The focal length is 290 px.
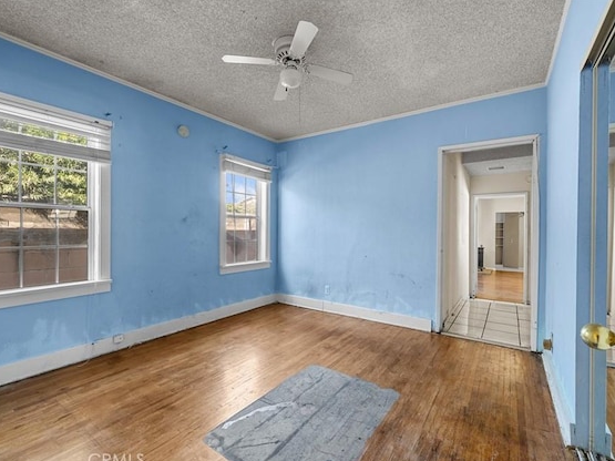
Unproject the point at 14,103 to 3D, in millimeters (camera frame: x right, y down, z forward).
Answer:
(-2225, -964, 2266)

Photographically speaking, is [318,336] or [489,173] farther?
[489,173]

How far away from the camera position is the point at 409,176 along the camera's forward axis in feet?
11.7

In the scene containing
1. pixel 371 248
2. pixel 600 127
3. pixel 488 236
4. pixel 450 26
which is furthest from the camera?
pixel 488 236

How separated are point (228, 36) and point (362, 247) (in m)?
2.78

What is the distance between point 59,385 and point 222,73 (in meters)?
2.90

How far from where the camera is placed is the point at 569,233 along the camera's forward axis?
5.57 ft

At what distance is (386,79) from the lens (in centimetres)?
277

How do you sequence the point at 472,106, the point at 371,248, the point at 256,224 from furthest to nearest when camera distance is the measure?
the point at 256,224 > the point at 371,248 > the point at 472,106

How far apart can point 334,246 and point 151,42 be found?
9.89 ft

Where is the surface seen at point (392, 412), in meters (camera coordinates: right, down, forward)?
(0.56, 1.19, 1.86)

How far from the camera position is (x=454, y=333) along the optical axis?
3.31m

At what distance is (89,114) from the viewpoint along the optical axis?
2.66 m

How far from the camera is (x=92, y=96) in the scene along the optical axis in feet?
8.81

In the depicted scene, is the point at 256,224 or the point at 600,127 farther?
the point at 256,224

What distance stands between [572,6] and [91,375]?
422 cm

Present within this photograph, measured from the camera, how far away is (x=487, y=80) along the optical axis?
277cm

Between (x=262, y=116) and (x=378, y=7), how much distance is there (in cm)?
217

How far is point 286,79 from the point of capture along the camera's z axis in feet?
7.08

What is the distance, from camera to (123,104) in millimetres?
2898

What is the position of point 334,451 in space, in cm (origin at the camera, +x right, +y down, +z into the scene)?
(15, 119, 155)

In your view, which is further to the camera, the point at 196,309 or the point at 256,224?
the point at 256,224

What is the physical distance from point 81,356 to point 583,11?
4.24m
